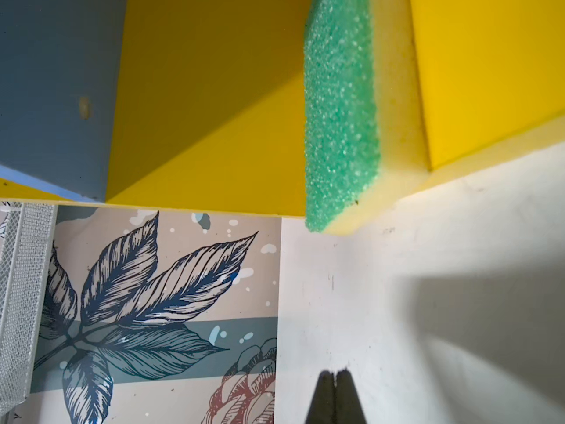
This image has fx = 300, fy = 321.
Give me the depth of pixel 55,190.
139 mm
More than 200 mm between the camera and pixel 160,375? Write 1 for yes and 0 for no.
1
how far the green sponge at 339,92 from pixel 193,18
135 mm
